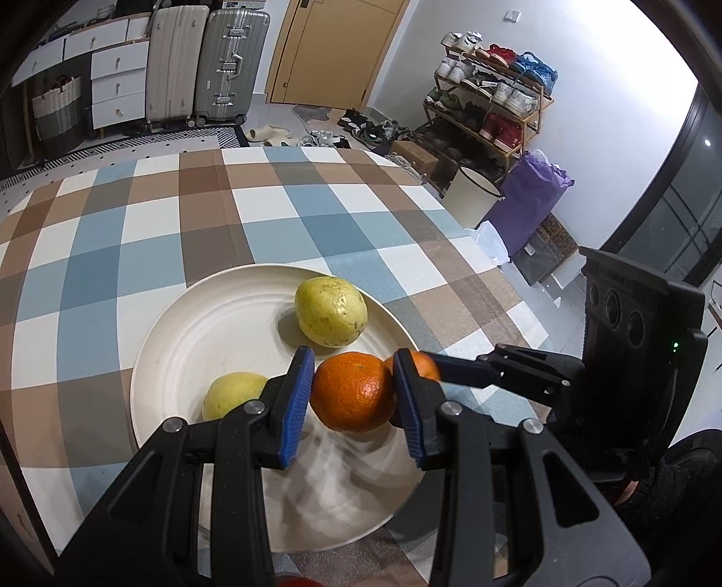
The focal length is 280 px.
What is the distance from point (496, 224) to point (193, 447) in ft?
4.851

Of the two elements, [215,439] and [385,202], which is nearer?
[215,439]

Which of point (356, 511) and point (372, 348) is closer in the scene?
point (356, 511)

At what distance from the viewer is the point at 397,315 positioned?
0.252 m

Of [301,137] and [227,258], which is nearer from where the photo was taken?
[227,258]

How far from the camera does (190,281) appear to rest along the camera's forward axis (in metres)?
0.202

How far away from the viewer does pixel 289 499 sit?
125 millimetres

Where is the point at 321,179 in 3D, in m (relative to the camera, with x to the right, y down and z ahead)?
(-0.044, -0.144, 0.367)

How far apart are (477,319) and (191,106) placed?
5.655ft

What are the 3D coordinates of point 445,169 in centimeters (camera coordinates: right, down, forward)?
(53.0, -65.2, 144.3)

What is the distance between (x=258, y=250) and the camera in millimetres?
248

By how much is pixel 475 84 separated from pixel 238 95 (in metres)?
1.326

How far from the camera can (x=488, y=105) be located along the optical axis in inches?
47.88

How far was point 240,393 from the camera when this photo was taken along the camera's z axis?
0.118 metres

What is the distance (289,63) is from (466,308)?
7.334 feet

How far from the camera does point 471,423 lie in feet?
0.229

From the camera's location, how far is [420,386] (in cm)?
9.3

